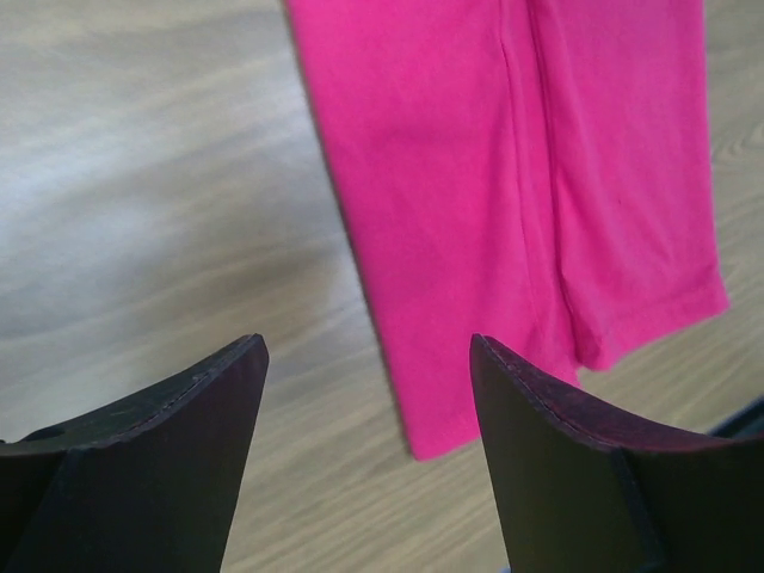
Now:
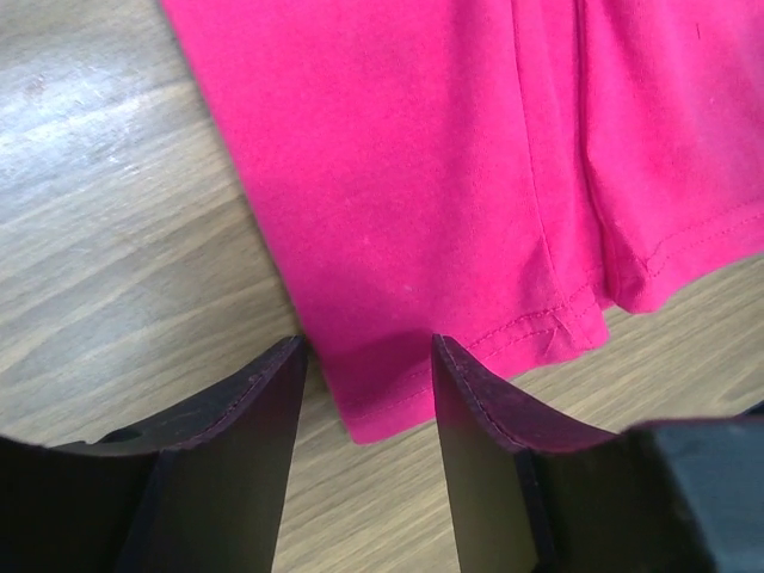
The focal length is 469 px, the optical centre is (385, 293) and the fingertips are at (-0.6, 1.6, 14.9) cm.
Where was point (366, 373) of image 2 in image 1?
[427, 410]
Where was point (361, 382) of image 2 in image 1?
[423, 416]
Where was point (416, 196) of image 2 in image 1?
[462, 296]
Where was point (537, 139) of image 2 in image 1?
[533, 261]
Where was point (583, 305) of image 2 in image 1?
[563, 366]
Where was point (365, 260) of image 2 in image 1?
[432, 334]
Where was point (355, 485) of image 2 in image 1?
[410, 497]
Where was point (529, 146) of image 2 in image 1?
[527, 268]
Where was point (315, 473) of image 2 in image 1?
[386, 485]
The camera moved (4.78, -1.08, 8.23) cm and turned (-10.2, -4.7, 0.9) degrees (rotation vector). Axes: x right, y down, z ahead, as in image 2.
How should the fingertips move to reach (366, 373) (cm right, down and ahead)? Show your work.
In image 1: (427, 410)
Lens distortion: small
Without the rotation = (427, 410) rotated by (10.2, 4.7, -0.9) degrees = (466, 324)
Parallax in x = 466 − 366 = 100 px
Pixels from centre = 466 − 385 = 81 px
Depth = (focal length × move right − pixels from centre × move ahead) / parallax = (469 × 4.78 − 81 × 8.23) / 100 = (2241.82 − 666.63) / 100 = 1575.19 / 100 = 15.8 cm
Right of the camera = (x − centre x) × depth / focal length = (366 − 385) × 15.8 / 469 = -0.6 cm
Down from the camera = (y − centre y) × depth / focal length = (373 − 293) × 15.8 / 469 = 2.7 cm
Offset = (right, down, depth) − fingertips = (-0.6, 2.7, 15.8) − (-0.6, 1.6, 14.9) = (0.0, 1.1, 0.9) cm
Would closing now pinch that exact spot? maybe
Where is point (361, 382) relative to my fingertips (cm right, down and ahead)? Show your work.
In image 1: (423, 416)
Lens distortion: small
Without the rotation = (423, 416) rotated by (10.2, 4.7, -0.9) degrees = (462, 330)
Parallax in x = 462 − 361 = 101 px
Pixels from centre = 462 − 385 = 77 px
Depth = (focal length × move right − pixels from centre × move ahead) / parallax = (469 × 4.78 − 77 × 8.23) / 101 = (2241.82 − 633.71) / 101 = 1608.11 / 101 = 15.9 cm
Right of the camera = (x − centre x) × depth / focal length = (361 − 385) × 15.9 / 469 = -0.8 cm
Down from the camera = (y − centre y) × depth / focal length = (382 − 293) × 15.9 / 469 = 3.0 cm
Offset = (right, down, depth) − fingertips = (-0.8, 3.0, 15.9) − (-0.6, 1.6, 14.9) = (-0.2, 1.4, 1.0) cm
Would closing now pinch that exact spot? maybe
